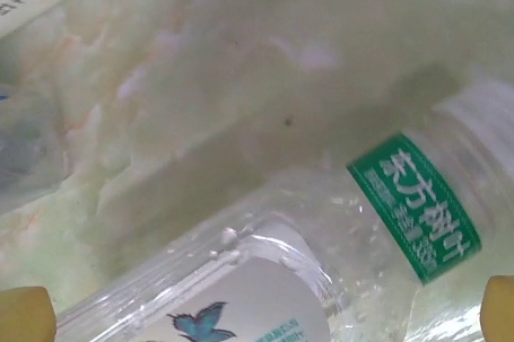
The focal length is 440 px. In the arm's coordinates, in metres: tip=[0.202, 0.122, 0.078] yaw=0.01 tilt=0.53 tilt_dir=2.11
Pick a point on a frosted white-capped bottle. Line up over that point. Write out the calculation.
Frosted white-capped bottle: at (279, 301)
Where the gripper would land: (280, 287)
Error right in the image ≈ -0.001 m
Error up in the image ≈ -0.003 m
Image right, in the arm's axes = (cos(yaw), sin(yaw)) = (cos(0.01), sin(0.01)) = (1.000, 0.010)
Image up, in the arm's axes = (-sin(yaw), cos(yaw)) = (-0.010, 1.000)
Move = error right × image right + error up × image up = -0.001 × (1.000, 0.010) + (-0.003) × (-0.010, 1.000) = (-0.001, -0.003) m
Target = tip + move = (0.202, 0.122) + (-0.001, -0.003) = (0.201, 0.119) m
Length of the move = √((-0.001)² + (-0.003)²) = 0.003 m
Lined up already (within 0.02 m)? 0.003 < 0.02, so yes
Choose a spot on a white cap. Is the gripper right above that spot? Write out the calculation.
White cap: at (510, 125)
Where the gripper would land: (280, 287)
Error right in the image ≈ 0.056 m
Error up in the image ≈ 0.037 m
Image right, in the arm's axes = (cos(yaw), sin(yaw)) = (cos(0.01), sin(0.01)) = (1.000, 0.010)
Image up, in the arm's axes = (-sin(yaw), cos(yaw)) = (-0.010, 1.000)
Move = error right × image right + error up × image up = 0.056 × (1.000, 0.010) + 0.037 × (-0.010, 1.000) = (0.056, 0.038) m
Target = tip + move = (0.202, 0.122) + (0.056, 0.038) = (0.258, 0.160) m
Length of the move = √(0.056² + 0.038²) = 0.068 m
Lined up (within 0.02 m)? 0.068 ≥ 0.02, so no
